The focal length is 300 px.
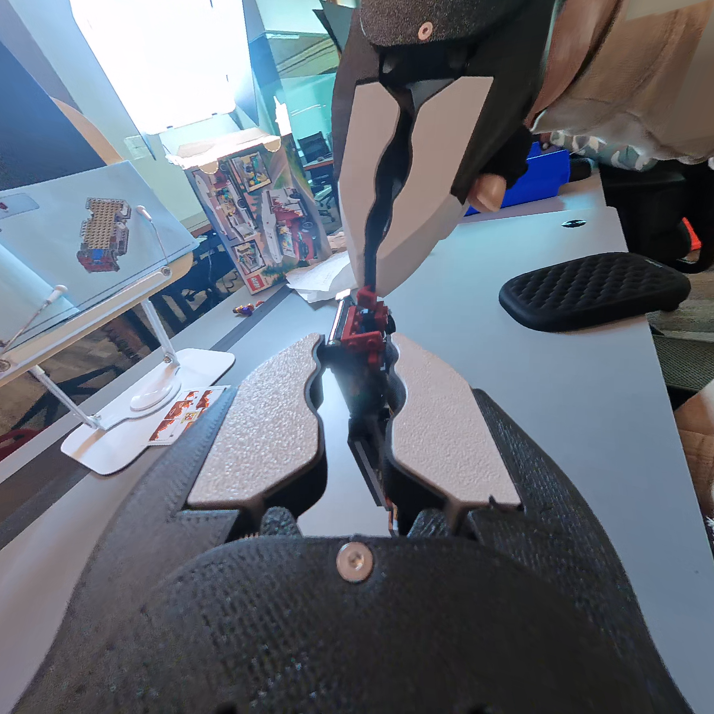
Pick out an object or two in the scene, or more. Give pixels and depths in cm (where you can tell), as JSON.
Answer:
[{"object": "printed toy box", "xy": [254, 209], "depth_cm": 62.2}, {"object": "open instruction booklet", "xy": [89, 240], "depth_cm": 35.2}, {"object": "small brick model", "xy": [361, 329]}]

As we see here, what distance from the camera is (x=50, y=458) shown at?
41.5 centimetres

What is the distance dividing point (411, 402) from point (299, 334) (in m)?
0.429

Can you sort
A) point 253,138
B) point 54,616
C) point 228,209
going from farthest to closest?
point 253,138 → point 228,209 → point 54,616

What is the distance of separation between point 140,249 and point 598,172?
110.2cm

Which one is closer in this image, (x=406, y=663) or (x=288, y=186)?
(x=406, y=663)

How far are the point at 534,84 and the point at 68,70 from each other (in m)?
4.751

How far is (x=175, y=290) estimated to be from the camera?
1.539 metres

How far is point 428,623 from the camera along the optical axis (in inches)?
1.70

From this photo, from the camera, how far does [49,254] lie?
0.321 m

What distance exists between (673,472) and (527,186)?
730mm

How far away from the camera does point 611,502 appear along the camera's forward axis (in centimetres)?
20.6

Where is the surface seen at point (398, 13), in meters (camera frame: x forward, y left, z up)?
(0.123, -0.017, 0.141)

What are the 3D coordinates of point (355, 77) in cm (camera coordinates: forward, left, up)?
(14.0, 0.1, 13.0)

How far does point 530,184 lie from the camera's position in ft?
2.349

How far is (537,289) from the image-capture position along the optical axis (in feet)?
1.266

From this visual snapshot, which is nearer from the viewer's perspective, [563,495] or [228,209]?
[563,495]

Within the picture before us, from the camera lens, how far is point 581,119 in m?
0.193
